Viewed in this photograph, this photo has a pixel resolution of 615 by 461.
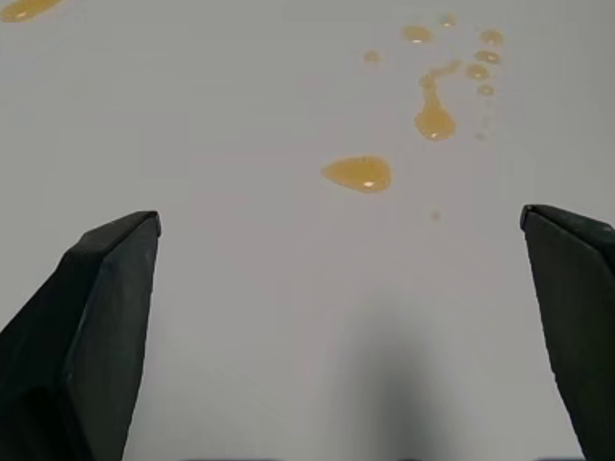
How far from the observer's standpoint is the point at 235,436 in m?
0.156

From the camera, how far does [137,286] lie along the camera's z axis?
0.106m

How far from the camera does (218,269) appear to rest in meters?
0.183

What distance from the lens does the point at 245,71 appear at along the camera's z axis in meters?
0.240

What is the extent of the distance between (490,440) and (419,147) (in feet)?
0.344

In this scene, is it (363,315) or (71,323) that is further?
(363,315)

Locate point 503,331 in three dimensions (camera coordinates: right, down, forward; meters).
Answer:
(0.055, 0.028, 0.183)

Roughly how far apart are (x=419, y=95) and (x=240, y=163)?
79 millimetres

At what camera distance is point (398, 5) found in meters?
0.281

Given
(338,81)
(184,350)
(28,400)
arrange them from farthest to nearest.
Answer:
(338,81) > (184,350) > (28,400)

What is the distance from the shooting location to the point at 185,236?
0.620ft

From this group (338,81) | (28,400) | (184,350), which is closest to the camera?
(28,400)

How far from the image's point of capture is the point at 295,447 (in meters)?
0.156

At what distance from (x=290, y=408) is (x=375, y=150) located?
0.327 ft

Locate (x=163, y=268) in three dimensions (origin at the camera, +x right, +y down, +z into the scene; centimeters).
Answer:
(-4.1, 1.1, 18.1)

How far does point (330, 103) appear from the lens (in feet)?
0.772

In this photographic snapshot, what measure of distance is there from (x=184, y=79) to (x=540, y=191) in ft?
0.437

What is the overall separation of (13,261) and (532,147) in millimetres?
179

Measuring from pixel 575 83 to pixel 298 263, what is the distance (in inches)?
6.06

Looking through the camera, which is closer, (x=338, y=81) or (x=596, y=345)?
(x=596, y=345)

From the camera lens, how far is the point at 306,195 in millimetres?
205

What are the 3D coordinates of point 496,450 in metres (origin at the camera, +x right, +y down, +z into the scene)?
(0.047, 0.055, 0.160)

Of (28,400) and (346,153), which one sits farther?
(346,153)
